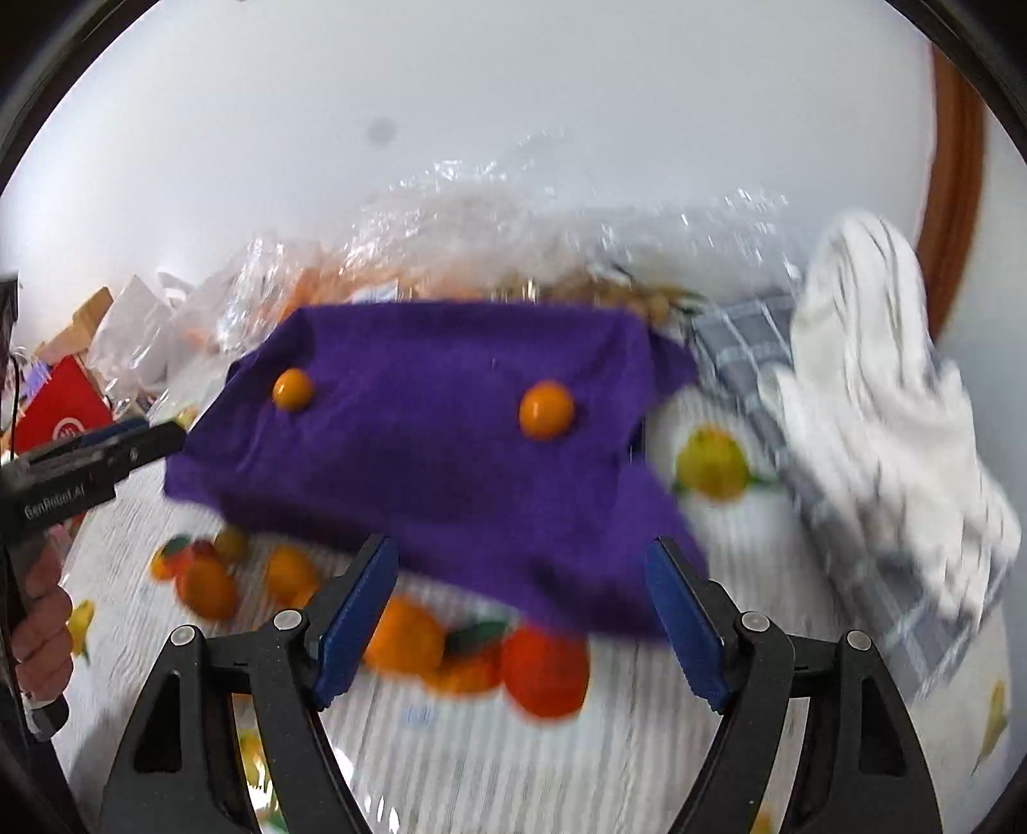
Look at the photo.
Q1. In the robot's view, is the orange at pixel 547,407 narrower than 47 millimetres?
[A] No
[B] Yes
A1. B

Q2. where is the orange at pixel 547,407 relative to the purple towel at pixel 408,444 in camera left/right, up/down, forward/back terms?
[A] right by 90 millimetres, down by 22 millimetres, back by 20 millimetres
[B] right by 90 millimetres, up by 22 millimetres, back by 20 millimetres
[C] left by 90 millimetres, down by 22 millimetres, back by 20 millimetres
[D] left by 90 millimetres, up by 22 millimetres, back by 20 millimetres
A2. B

